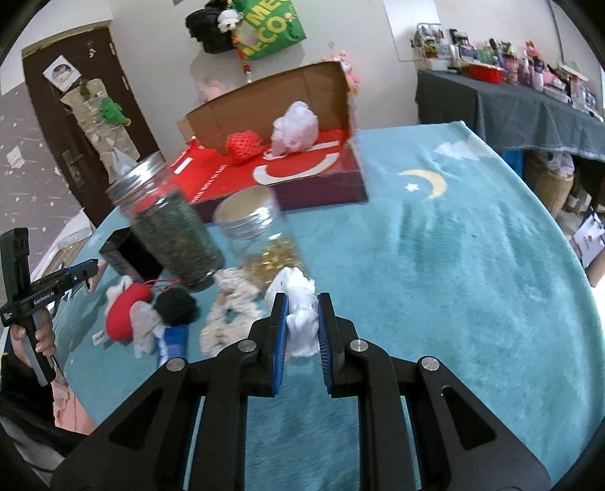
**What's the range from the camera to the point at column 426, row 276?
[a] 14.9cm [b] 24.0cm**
a

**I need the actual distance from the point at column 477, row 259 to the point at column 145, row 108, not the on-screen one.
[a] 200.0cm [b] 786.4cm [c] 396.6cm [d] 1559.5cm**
a

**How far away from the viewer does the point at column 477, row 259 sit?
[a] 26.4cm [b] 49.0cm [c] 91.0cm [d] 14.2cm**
d

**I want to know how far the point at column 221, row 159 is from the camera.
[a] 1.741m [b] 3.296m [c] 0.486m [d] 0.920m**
c

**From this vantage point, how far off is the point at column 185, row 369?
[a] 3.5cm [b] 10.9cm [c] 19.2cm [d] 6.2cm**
d

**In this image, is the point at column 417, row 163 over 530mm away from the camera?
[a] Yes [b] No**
b

